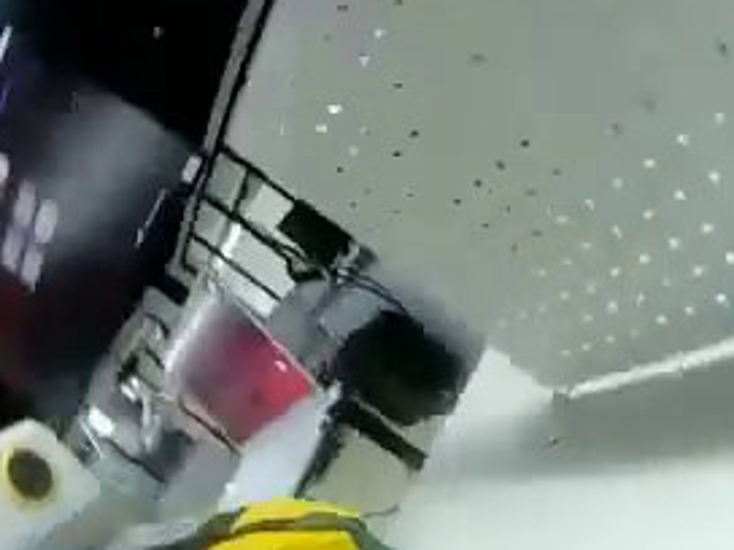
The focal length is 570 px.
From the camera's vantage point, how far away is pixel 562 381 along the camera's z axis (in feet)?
1.528

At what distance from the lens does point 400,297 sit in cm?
278.4

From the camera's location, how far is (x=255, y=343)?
0.777m

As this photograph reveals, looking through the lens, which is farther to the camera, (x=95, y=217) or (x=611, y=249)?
(x=95, y=217)

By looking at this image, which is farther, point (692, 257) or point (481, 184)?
point (481, 184)

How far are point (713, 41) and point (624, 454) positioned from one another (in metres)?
0.296

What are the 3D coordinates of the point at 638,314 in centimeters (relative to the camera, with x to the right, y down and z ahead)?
(18.6, 2.3, 36.1)

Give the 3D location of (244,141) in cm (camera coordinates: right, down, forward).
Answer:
(-10.3, -11.5, 46.9)

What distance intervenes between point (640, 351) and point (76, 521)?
374 millimetres

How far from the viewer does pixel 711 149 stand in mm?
250

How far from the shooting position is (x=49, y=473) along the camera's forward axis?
0.629 ft

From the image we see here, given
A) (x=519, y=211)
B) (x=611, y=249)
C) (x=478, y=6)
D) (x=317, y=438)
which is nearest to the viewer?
(x=478, y=6)

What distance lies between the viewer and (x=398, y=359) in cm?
278.3

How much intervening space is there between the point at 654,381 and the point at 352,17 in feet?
1.115

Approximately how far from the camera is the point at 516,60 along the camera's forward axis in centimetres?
28.3

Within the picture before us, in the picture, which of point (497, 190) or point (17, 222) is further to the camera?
point (17, 222)

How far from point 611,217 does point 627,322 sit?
9.2 cm

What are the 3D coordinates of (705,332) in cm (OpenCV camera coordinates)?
(22.6, 3.3, 33.2)

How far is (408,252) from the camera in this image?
461mm

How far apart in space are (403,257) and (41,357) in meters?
0.690

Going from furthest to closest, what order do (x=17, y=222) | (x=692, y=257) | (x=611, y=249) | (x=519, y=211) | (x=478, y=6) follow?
(x=17, y=222) > (x=519, y=211) > (x=611, y=249) > (x=692, y=257) > (x=478, y=6)

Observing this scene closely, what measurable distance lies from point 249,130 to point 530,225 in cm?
23.7

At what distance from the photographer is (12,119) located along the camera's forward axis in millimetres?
652
